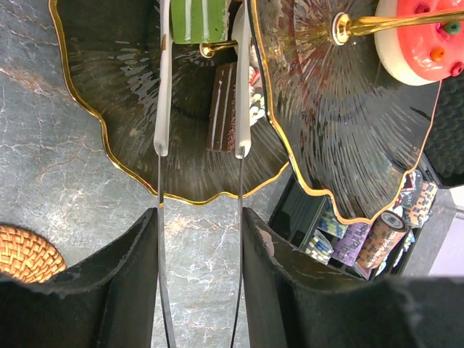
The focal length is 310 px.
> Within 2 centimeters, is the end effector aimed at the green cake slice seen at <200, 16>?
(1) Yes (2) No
(2)
